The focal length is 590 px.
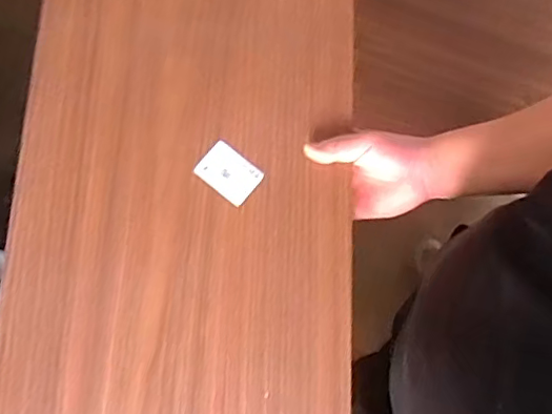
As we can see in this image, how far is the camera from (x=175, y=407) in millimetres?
558

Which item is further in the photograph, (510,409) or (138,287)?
(138,287)

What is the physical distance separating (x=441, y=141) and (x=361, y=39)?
736 millimetres

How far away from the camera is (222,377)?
562 millimetres

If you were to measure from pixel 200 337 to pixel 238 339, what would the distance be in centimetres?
3.6

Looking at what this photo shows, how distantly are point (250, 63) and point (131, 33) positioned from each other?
13.2 centimetres

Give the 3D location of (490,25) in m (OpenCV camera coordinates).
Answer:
(0.471, -0.398, 1.275)

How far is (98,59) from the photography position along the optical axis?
622mm

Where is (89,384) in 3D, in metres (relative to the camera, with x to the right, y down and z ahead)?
(-0.172, 0.164, 0.563)

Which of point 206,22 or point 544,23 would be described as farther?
point 544,23

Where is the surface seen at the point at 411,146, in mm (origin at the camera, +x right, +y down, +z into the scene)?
(136, -61, 590)

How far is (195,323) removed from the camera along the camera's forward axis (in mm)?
574

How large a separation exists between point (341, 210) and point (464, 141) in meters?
0.14

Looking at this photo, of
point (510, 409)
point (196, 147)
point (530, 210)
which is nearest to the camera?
point (510, 409)

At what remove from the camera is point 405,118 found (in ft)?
3.86

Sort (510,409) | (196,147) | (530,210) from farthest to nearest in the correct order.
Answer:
(196,147), (530,210), (510,409)

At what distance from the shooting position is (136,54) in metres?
0.63

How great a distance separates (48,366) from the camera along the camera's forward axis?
1.856 feet

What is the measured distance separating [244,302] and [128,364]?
0.12m

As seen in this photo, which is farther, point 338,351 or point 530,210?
point 338,351

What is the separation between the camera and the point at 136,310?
0.57 meters

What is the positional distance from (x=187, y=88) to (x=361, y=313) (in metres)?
1.01

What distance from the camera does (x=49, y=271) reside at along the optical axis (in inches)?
22.86
